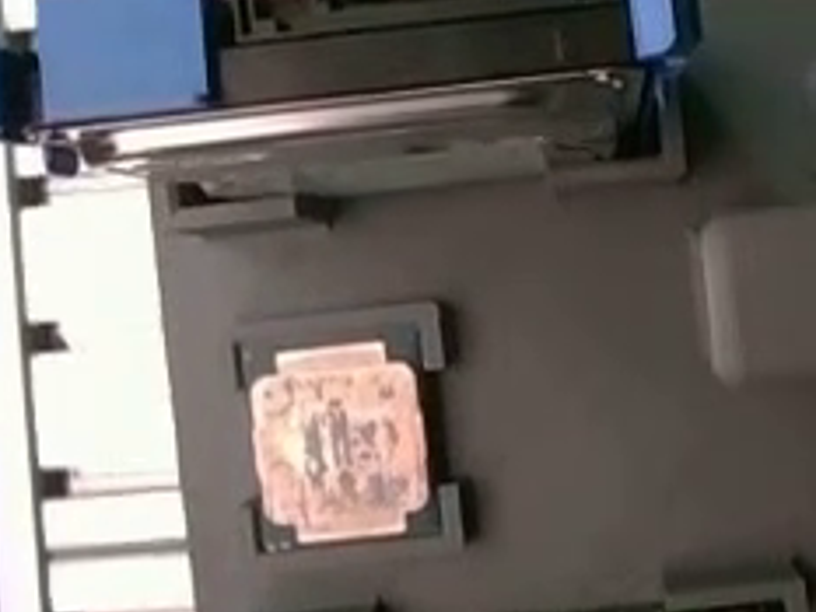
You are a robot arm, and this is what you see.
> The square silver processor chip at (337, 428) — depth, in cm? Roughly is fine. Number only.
35
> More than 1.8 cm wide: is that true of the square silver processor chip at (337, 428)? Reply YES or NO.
YES
